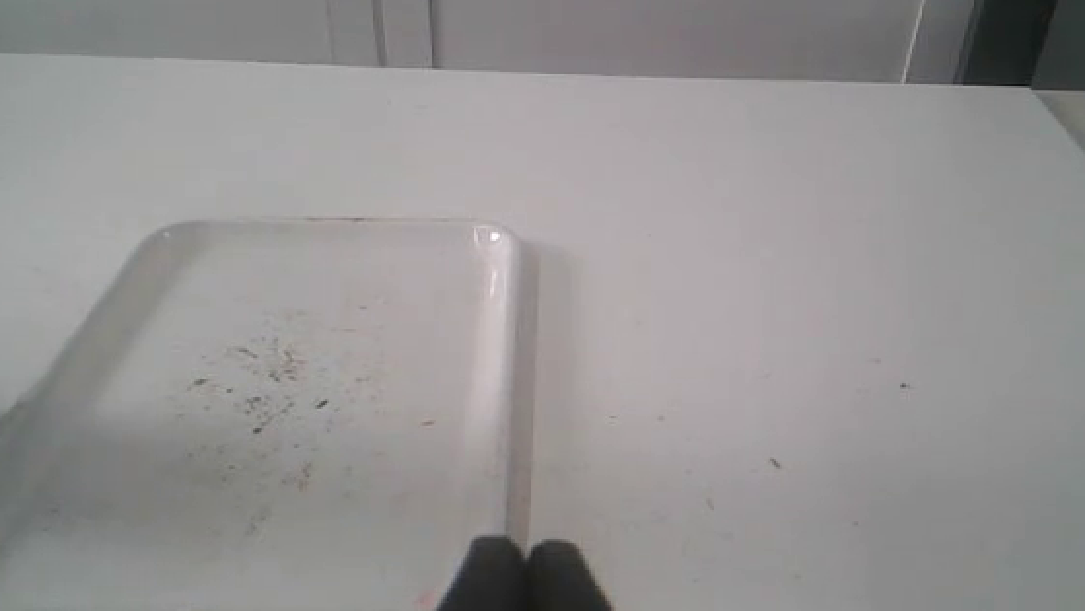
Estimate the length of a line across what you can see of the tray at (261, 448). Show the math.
Physical span ≈ 19.6 cm
Edges: (9, 423), (509, 433)
Span in the image = √((509 - 9)² + (433 - 423)²) = 500 px
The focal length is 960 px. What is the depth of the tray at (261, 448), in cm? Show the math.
Distance from the camera = focal length · physical span / span in the image = 960 · 19.6 / 500 = 37.6 cm
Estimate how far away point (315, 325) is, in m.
0.444
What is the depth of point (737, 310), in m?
0.453
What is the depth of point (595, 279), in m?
0.477
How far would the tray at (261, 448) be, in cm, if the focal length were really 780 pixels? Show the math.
Distance from the camera = focal length · physical span / span in the image = 780 · 19.6 / 500 = 30.6 cm
